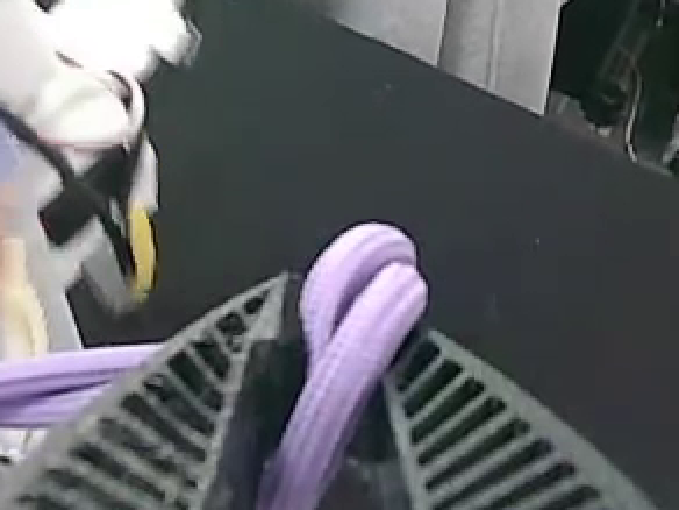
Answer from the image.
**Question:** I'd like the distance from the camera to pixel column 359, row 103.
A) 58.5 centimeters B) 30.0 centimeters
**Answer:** A

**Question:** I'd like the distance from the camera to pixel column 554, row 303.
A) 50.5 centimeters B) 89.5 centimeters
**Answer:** A

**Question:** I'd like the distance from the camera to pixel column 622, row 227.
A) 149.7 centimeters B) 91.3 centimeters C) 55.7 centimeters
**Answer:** C

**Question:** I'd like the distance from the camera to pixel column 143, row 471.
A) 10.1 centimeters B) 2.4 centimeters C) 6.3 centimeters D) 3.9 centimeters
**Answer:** A

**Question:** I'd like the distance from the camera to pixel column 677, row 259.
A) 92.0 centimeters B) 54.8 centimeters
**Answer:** B

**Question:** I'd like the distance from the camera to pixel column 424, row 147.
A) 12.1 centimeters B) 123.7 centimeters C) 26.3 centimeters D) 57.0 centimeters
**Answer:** D

